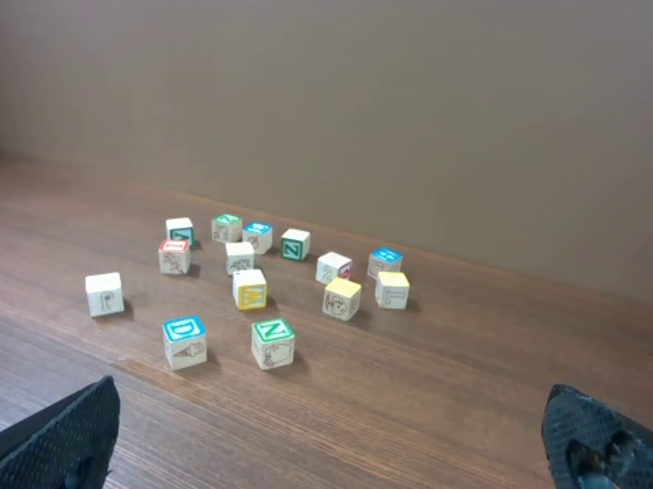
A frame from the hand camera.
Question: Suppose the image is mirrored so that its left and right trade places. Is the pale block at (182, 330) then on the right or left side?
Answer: right

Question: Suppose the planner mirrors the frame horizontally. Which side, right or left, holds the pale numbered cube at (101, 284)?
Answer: right

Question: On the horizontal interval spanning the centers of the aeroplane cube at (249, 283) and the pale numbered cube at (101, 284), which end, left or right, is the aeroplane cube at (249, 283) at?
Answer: right

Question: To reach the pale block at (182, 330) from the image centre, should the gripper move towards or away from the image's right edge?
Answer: away from

